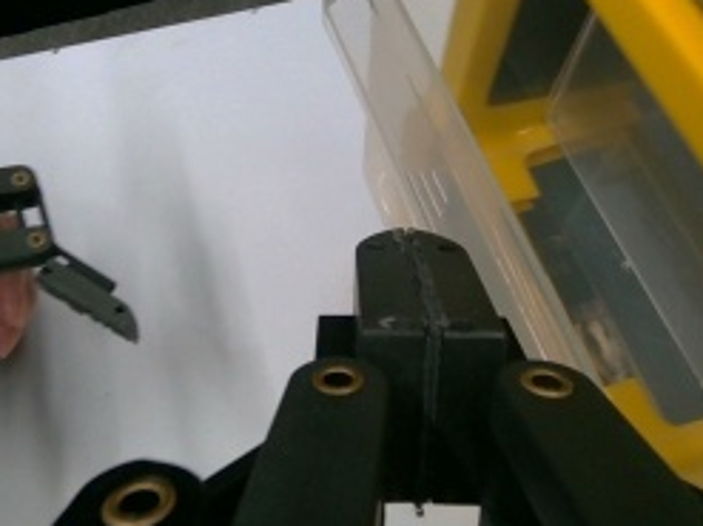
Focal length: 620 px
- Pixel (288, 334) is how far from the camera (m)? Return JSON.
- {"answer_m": 0.305}
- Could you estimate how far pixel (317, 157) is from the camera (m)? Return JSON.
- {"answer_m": 0.350}
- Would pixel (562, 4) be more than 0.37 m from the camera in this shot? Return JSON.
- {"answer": false}
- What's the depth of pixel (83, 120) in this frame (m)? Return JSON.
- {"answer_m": 0.351}
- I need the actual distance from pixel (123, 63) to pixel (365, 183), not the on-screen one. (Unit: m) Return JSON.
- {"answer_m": 0.168}
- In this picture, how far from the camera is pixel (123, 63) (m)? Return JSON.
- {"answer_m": 0.370}
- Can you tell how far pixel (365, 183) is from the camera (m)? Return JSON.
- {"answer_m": 0.343}
